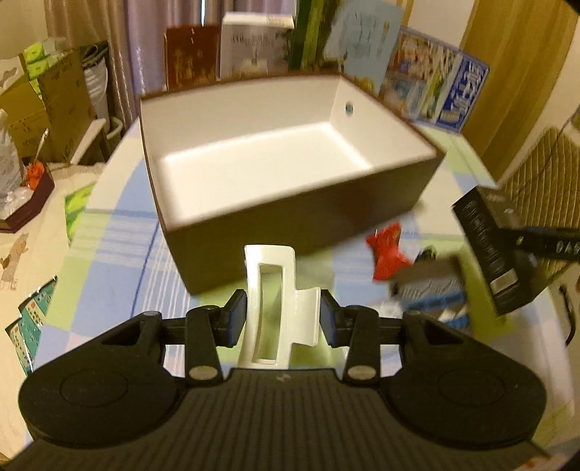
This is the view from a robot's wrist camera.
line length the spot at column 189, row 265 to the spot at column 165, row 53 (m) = 0.44
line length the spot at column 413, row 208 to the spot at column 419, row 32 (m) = 0.40
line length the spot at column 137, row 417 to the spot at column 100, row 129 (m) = 1.37
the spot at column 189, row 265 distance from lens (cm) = 22
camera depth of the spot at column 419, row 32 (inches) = 16
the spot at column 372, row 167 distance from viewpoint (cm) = 43
